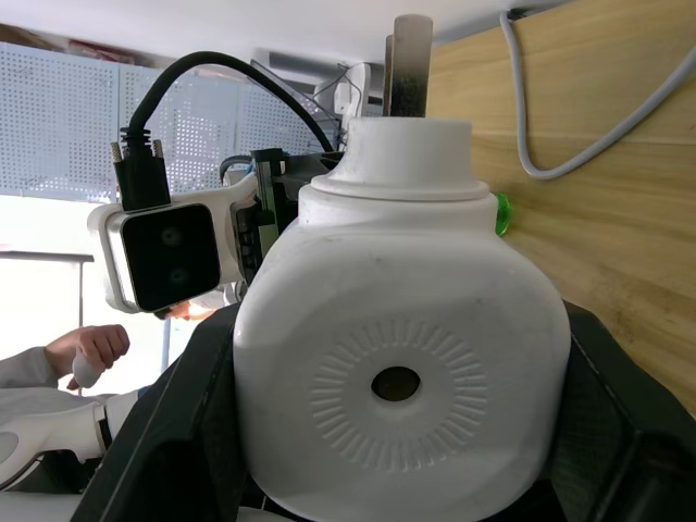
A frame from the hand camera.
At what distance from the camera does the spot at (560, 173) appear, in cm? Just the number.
32.2
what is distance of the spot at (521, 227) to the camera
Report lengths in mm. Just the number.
368
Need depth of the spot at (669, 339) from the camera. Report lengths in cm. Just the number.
24.4
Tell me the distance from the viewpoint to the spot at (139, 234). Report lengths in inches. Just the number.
6.9
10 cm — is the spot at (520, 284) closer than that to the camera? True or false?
true
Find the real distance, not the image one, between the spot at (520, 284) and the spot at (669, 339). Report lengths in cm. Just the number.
24.4
